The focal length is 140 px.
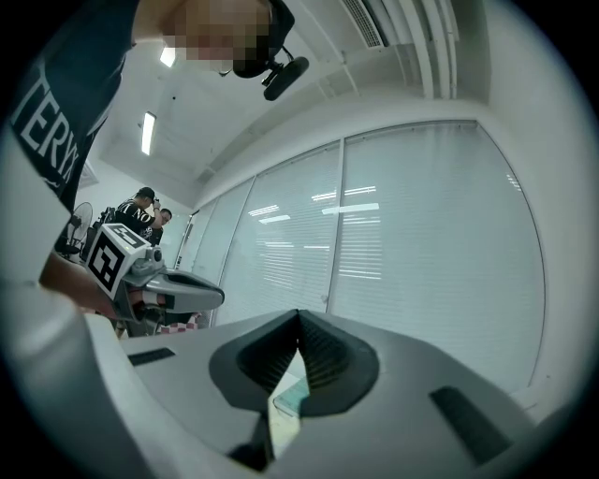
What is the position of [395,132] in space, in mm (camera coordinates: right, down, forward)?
(681, -767, 756)

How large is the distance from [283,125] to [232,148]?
127.4 centimetres

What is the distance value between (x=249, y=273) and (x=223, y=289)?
0.402 metres

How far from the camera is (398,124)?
72.7 cm

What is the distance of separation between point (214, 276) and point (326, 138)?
1741 mm

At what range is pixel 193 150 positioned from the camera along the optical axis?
2.411 m

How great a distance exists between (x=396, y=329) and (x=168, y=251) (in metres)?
4.426

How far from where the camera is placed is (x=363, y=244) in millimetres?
654

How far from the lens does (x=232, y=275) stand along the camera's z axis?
1.156m

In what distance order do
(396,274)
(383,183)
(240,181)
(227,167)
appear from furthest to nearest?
(227,167)
(240,181)
(383,183)
(396,274)

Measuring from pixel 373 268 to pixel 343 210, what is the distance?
1.200 ft

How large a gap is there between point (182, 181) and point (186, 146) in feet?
3.885

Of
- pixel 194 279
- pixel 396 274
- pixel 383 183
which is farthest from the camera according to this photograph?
pixel 383 183

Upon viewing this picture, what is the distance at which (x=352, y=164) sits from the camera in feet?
2.854

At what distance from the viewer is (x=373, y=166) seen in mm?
766

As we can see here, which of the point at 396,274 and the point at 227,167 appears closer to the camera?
the point at 396,274

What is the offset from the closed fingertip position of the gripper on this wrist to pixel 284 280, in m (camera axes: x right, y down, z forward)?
(-0.086, 0.197, 0.727)

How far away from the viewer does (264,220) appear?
3.826ft

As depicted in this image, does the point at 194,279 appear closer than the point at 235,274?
Yes

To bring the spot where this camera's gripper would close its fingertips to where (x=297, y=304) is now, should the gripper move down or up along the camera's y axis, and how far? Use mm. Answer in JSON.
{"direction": "down", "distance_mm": 304}

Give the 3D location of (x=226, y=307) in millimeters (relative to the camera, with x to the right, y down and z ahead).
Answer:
(-641, 589, 1068)

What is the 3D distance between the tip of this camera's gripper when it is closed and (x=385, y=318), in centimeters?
58.6

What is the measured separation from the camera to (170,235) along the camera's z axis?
9.505 feet

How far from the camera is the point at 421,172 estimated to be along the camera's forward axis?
582 mm

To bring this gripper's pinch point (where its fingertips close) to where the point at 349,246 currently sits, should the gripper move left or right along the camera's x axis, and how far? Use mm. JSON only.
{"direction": "right", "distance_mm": 255}

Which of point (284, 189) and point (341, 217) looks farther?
point (284, 189)

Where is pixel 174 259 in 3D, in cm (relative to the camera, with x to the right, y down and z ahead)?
(-322.3, 52.8, 289.8)
